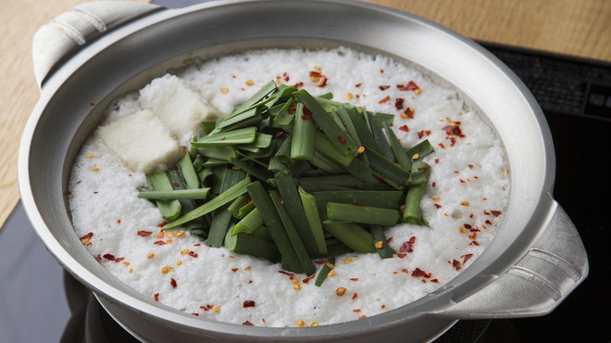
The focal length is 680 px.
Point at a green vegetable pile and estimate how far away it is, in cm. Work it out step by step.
Location: (294, 179)
Opposite edges: (142, 187), (428, 176)
Apparent size = √((428 − 142)² + (187 − 176)²) = 286 px
Physical size ≈ 14.3 cm
Distance from the camera = focal length × physical size ÷ apparent size = 680 × 14.3 ÷ 286 = 34.0 cm
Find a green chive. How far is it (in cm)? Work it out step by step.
Location: (212, 204)
Opposite edges: (164, 228), (250, 183)
Apparent size = √((250 − 164)² + (228 − 183)²) = 97 px
Physical size ≈ 4.8 cm
Distance from the camera = focal length × physical size ÷ apparent size = 680 × 4.8 ÷ 97 = 33.6 cm
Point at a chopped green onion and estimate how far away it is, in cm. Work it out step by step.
Location: (274, 226)
Opposite edges: (253, 183), (298, 272)
Apparent size = √((298 − 253)² + (272 − 183)²) = 100 px
Physical size ≈ 4.8 cm
Distance from the camera = focal length × physical size ÷ apparent size = 680 × 4.8 ÷ 100 = 32.6 cm
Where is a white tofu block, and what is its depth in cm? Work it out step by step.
Location: (141, 142)
Opposite edges: (100, 127), (180, 157)
Apparent size = √((180 − 100)² + (157 − 127)²) = 85 px
Physical size ≈ 4.6 cm
Distance from the camera = focal length × physical size ÷ apparent size = 680 × 4.6 ÷ 85 = 36.8 cm
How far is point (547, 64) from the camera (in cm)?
46.8
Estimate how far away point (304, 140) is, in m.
0.330
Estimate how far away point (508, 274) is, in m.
0.280
